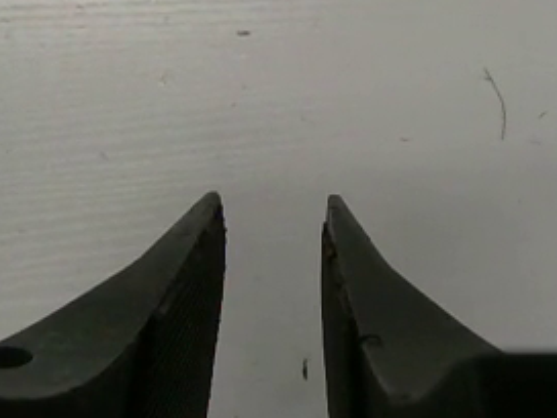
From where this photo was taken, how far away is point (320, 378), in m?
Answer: 0.322 meters
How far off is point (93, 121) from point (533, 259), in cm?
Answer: 17.9 centimeters
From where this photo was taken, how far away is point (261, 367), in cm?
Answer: 32.0 centimeters
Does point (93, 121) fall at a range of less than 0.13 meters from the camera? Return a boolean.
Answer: false
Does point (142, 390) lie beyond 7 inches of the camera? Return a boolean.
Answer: false
